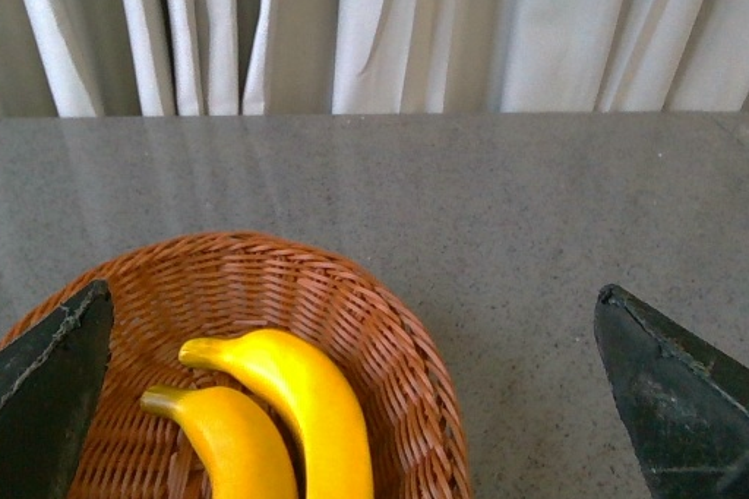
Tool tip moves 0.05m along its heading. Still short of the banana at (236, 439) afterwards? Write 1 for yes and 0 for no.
1

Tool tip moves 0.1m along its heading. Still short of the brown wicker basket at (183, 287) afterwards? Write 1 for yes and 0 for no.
1

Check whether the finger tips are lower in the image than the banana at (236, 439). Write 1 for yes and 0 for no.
0.

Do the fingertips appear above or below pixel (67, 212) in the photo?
In the photo, the fingertips are below pixel (67, 212).

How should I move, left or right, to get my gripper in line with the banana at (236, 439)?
From what I can see, left.

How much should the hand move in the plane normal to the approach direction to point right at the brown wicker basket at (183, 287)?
The gripper should go 86mm to the left and 180mm down.

